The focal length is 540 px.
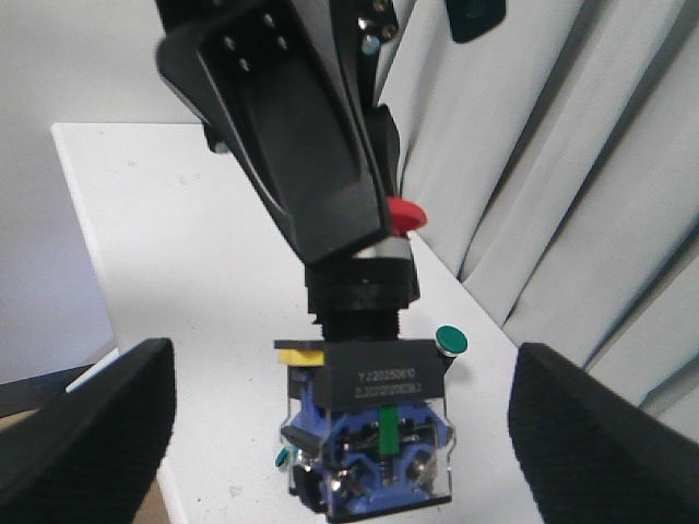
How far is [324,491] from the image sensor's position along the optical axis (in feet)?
0.42

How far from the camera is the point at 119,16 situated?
753mm

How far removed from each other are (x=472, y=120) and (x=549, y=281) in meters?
0.23

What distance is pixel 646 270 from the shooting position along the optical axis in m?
0.55

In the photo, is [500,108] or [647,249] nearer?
[647,249]

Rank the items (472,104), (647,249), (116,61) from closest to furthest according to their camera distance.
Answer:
1. (647,249)
2. (472,104)
3. (116,61)

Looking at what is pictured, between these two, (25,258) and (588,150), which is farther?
(25,258)

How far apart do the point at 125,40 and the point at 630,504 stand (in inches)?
33.76

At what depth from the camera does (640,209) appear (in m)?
0.54

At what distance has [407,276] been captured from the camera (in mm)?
145

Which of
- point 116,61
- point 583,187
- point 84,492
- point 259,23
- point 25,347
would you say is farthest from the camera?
point 25,347

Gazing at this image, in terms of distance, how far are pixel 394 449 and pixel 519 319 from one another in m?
0.64

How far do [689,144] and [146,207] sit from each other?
634 mm

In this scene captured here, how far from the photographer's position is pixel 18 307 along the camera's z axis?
1.00 metres

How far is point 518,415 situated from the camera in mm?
115

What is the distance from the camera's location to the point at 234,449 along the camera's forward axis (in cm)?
51.6

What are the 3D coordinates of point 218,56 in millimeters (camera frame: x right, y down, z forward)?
(-33, -50, 141)

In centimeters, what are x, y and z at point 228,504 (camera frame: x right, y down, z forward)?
(-10.3, 22.5, 47.7)

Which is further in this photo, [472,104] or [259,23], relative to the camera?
[472,104]

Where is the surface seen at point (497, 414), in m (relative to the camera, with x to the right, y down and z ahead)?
(0.179, 0.195, 0.638)

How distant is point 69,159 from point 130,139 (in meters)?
0.10

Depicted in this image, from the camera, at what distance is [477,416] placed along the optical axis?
62.8 centimetres

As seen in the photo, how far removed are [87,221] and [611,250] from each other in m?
0.62
